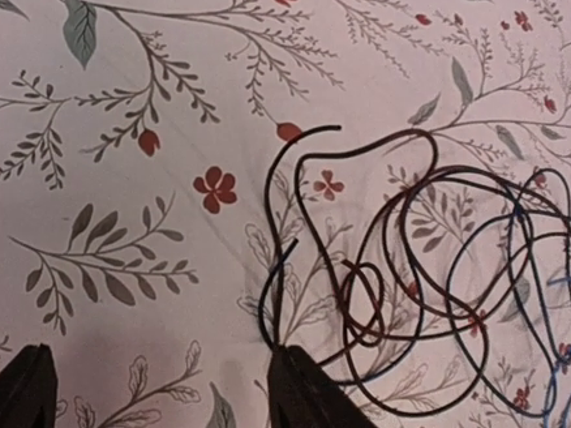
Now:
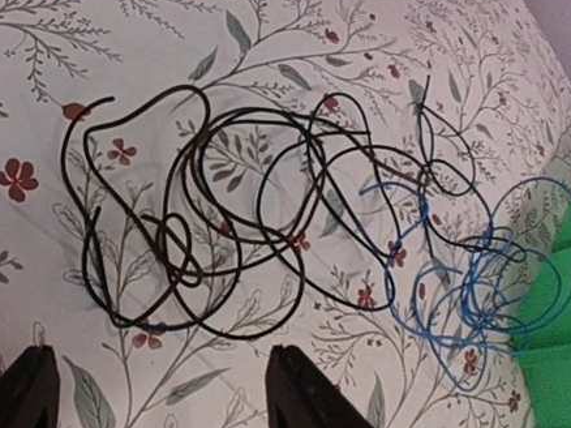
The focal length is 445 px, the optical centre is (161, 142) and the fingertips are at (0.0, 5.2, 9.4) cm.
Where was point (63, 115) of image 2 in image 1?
[276, 133]
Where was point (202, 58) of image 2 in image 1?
[424, 102]
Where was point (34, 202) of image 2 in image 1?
[227, 217]
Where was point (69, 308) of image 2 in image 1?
[233, 336]
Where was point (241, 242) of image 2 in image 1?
[425, 309]
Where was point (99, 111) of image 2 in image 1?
[318, 138]
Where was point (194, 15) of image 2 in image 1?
[421, 55]
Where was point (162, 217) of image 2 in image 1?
[355, 264]
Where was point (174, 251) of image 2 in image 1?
[361, 304]
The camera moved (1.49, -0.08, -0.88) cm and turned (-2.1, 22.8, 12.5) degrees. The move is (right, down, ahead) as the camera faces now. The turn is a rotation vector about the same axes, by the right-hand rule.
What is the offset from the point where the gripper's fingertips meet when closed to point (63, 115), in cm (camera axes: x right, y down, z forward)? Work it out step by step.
Same point in image 1: (276, 133)
Lens distortion: too large to triangulate
Depth by eye ≈ 18.6 cm
Right of the camera = (x - centre x) * depth / focal length = (63 - 161) * 18.6 / 445 = -4.1 cm
Down from the camera = (y - centre y) * depth / focal length = (115 - 142) * 18.6 / 445 = -1.1 cm
From the fingertips = (right, down, depth) - fingertips = (-4.1, -1.1, 18.6) - (0.0, 5.2, 9.4) = (-4.1, -6.3, 9.2) cm
Between the fingers? no
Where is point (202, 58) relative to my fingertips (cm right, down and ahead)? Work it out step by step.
Same point in image 1: (424, 102)
Lens distortion: too large to triangulate
Depth by eye ≈ 22.3 cm
Right of the camera = (x - centre x) * depth / focal length = (202 - 161) * 22.3 / 445 = 2.1 cm
Down from the camera = (y - centre y) * depth / focal length = (58 - 142) * 22.3 / 445 = -4.2 cm
From the fingertips = (right, down, depth) - fingertips = (2.1, -4.2, 22.3) - (0.0, 5.2, 9.4) = (2.1, -9.4, 12.9) cm
Between the fingers? no
